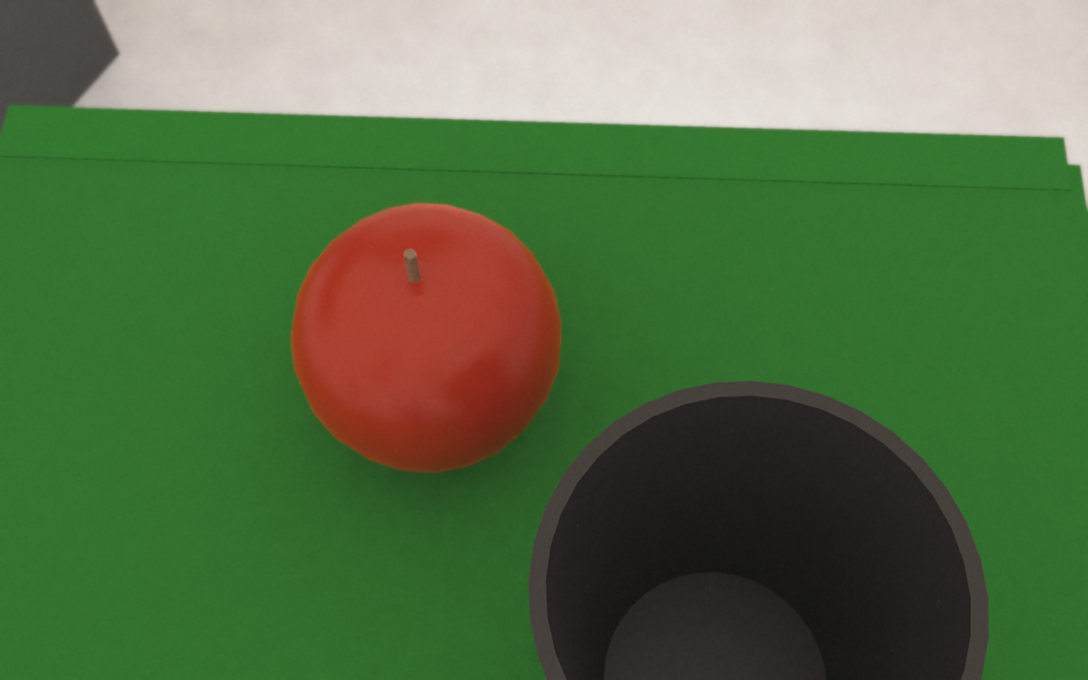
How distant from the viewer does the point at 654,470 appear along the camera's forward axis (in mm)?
262

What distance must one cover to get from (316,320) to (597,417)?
0.078 m

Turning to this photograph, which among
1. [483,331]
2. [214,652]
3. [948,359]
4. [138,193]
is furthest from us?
[138,193]

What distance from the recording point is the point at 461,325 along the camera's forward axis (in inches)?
11.02

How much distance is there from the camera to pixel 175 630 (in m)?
0.307

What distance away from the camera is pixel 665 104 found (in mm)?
1823

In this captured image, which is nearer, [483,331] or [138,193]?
[483,331]

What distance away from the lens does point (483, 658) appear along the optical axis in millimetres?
303

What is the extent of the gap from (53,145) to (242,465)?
0.367 feet

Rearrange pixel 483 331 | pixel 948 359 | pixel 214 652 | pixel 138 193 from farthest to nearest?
pixel 138 193
pixel 948 359
pixel 214 652
pixel 483 331

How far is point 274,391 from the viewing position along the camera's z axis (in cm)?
33.4

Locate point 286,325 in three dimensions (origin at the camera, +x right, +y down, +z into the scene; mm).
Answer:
(-66, -4, 342)

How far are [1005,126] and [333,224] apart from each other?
161.3 cm

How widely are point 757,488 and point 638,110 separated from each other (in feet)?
5.198

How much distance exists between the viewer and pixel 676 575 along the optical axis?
30.6cm

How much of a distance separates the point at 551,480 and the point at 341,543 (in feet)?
0.171

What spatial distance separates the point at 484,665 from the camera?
0.993 ft

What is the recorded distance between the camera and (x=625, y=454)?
0.249 metres

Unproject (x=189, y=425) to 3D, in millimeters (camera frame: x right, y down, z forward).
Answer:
(-88, 21, 330)

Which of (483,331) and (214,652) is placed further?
(214,652)

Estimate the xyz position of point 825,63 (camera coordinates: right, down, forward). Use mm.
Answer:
(389, -382, 1848)
